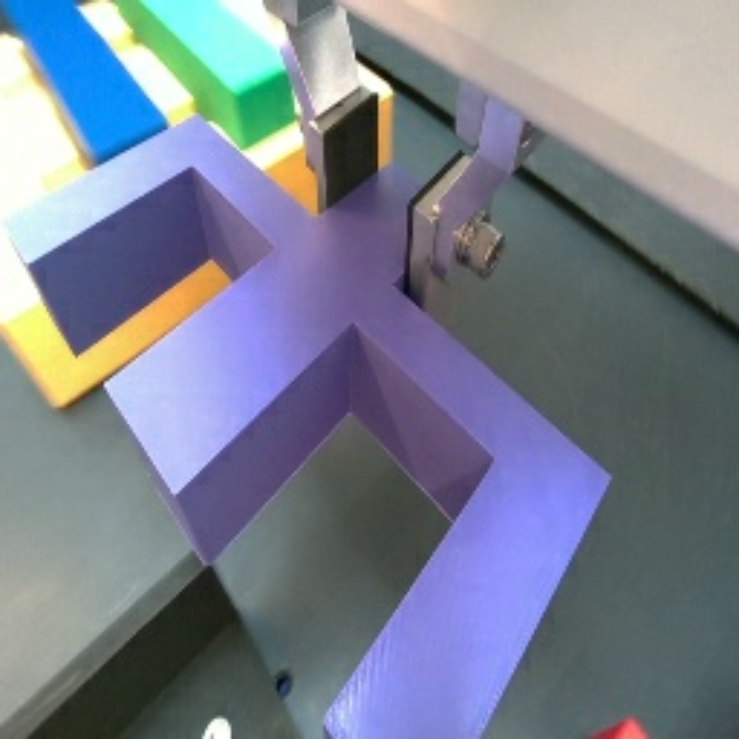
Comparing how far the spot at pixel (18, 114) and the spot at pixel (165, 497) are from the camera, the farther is the spot at pixel (18, 114).
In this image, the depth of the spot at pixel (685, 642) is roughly 18 cm.
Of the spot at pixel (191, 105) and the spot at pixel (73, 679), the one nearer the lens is the spot at pixel (73, 679).
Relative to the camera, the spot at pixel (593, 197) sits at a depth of 29 cm.
